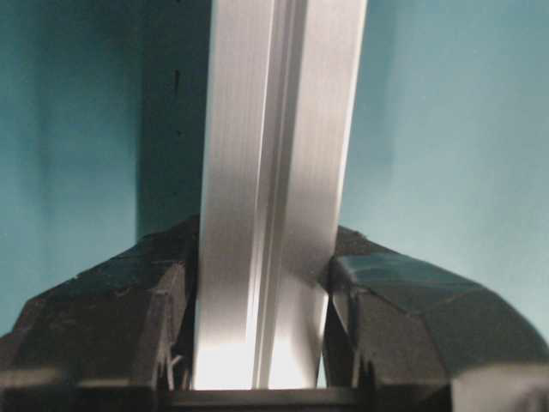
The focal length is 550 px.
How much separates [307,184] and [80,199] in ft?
0.308

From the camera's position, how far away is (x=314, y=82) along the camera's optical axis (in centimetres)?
11.1

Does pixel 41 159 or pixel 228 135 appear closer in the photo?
pixel 228 135

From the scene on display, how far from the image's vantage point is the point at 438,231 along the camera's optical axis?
0.193 metres

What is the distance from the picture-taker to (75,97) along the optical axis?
0.169 m

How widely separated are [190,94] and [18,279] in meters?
0.089

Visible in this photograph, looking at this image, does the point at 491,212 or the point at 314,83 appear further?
the point at 491,212

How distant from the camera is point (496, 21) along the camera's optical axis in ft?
0.556

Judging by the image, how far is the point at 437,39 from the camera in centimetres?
17.0

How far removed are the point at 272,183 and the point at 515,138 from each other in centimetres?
10.4

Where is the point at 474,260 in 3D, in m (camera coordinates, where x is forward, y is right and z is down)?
(0.196, 0.076, 0.021)

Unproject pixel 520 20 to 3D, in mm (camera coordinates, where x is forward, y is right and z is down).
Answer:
(170, 80, -57)

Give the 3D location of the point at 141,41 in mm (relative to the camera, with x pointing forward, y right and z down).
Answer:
(165, -37, -49)

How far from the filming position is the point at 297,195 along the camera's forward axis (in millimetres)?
116

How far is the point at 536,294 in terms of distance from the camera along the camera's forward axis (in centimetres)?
20.0

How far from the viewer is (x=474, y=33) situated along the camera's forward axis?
0.170 metres

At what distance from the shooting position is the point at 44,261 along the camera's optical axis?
0.186 meters

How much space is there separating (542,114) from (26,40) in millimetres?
166

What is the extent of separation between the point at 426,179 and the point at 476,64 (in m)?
0.040

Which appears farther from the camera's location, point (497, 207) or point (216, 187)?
point (497, 207)

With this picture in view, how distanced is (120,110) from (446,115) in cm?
10.5
